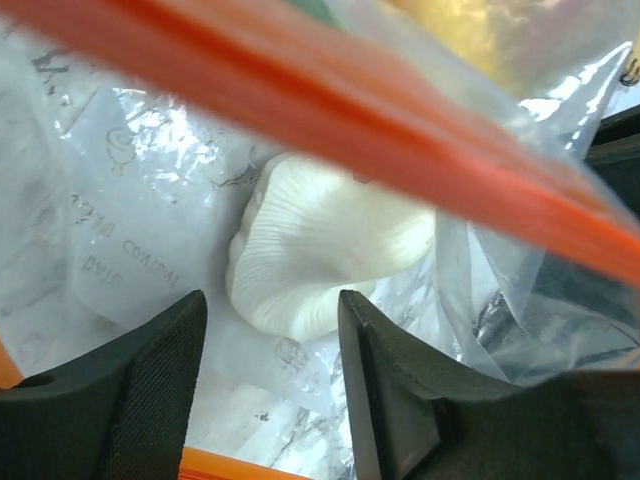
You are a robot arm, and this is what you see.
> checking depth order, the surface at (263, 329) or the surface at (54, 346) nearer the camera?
the surface at (54, 346)
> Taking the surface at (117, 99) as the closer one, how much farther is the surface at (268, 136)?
~0.030 m
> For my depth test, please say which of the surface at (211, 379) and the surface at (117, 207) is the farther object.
the surface at (211, 379)
